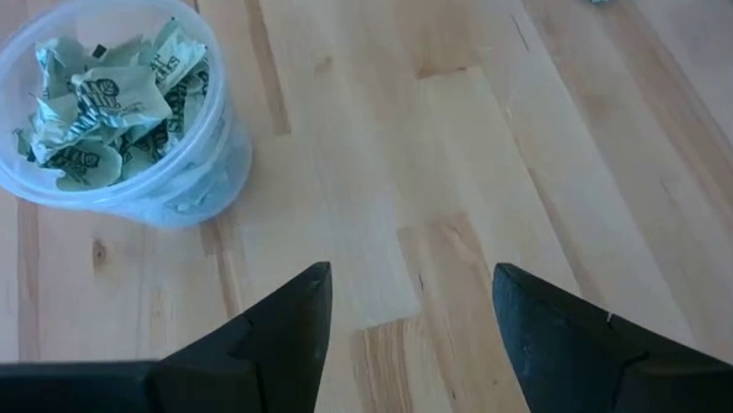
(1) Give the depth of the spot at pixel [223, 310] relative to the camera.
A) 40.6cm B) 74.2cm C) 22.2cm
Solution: C
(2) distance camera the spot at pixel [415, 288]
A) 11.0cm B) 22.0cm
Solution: B
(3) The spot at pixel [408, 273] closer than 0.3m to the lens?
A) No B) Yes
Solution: B
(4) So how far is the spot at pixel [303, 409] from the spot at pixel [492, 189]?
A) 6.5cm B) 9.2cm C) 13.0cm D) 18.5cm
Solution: D
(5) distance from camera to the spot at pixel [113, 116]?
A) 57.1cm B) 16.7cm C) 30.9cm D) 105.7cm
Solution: B
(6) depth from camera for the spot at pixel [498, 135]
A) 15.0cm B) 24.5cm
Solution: B
